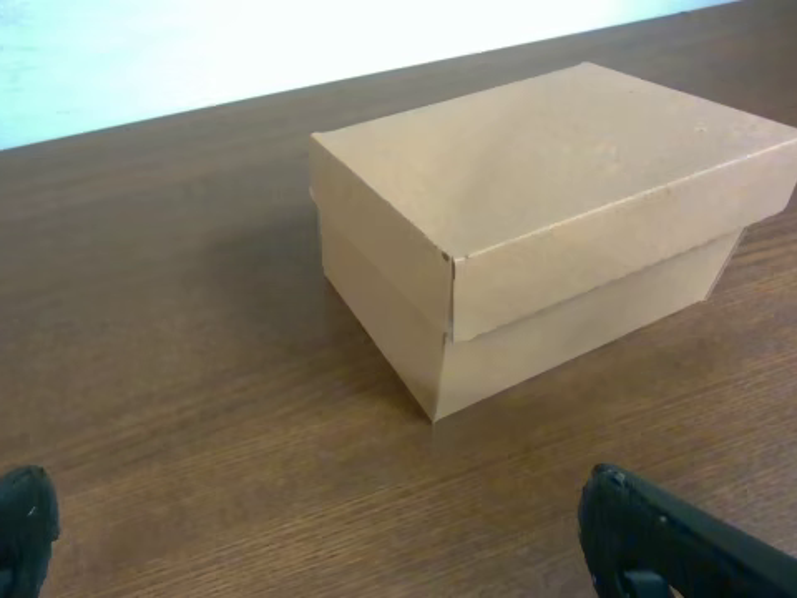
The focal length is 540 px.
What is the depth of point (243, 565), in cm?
22.8
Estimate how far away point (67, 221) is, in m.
0.44
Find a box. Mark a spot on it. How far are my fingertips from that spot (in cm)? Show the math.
Where the fingertips would meet: pixel (318, 491), depth ≈ 9.5 cm
Box: pixel (538, 205), depth ≈ 22.2 cm
Forward = object depth - fingertip depth = 22.2 - 9.5 = 12.7 cm
Right of the fingertips ≈ 8.9 cm
Down from the fingertips ≈ -7.3 cm
Distance = √(forward² + right² + down²) = √(12.7² + 8.9² + (-7.3)²) = 17.1 cm
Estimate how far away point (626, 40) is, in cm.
64.2
